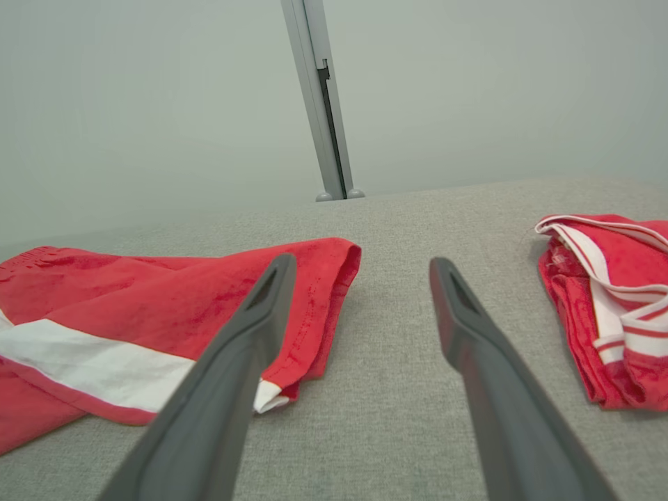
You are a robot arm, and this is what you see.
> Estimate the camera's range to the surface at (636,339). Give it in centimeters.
Looks like 16.2 centimeters.
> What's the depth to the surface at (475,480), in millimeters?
The depth is 160 millimeters.
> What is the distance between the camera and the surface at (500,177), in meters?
The depth is 0.666 meters.
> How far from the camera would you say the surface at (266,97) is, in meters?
Maybe 0.652 meters.
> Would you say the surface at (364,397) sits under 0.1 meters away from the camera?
no
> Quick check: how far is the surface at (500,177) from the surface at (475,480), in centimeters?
roughly 63.2 centimeters
